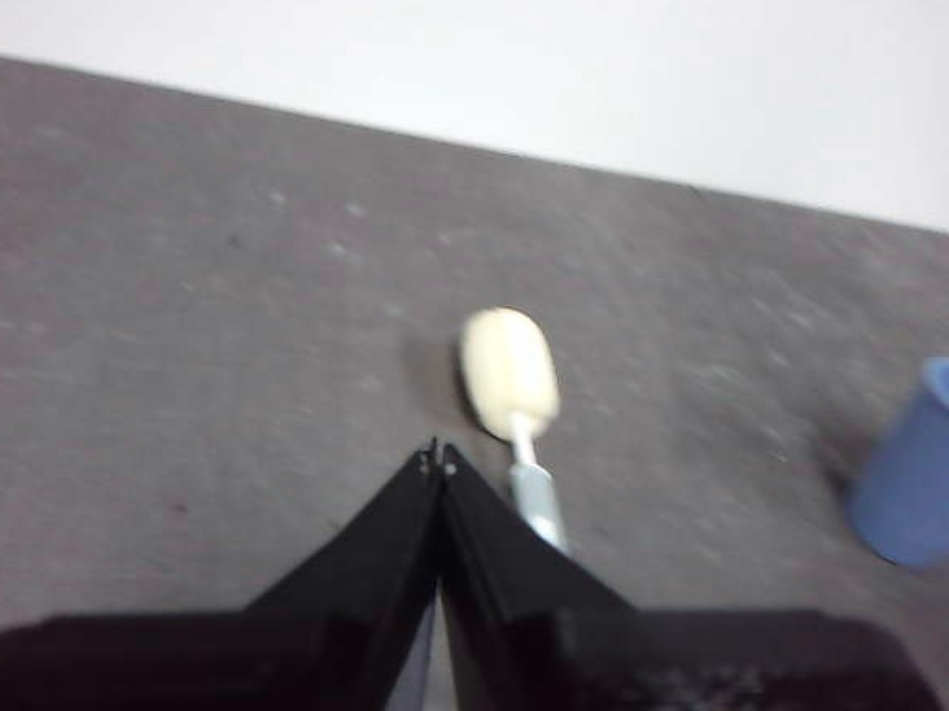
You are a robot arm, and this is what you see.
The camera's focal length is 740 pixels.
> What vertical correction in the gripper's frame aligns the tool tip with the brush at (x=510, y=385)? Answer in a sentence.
Move 4 inches down.
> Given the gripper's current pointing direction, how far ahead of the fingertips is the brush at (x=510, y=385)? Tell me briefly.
11 inches ahead.
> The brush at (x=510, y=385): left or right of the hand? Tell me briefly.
Right, as far as I can tell.
